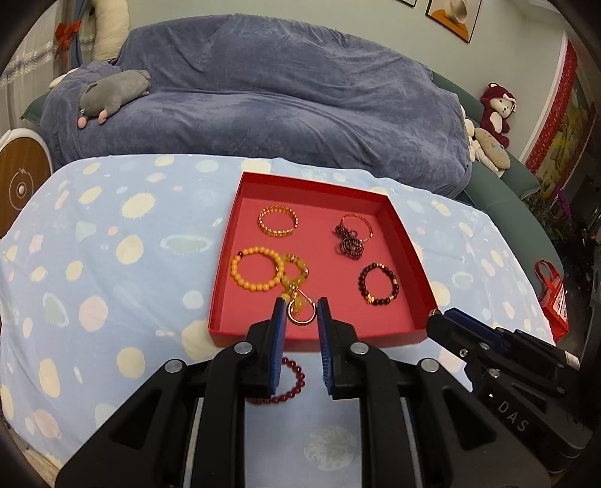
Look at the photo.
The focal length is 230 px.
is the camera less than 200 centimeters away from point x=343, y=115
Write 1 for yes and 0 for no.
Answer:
1
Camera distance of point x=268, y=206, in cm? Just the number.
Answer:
35.2
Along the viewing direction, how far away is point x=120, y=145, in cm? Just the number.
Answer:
64.5
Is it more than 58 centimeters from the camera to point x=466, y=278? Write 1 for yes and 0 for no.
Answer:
0
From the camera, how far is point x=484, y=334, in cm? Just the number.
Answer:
10.8
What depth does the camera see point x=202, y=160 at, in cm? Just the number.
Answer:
41.3
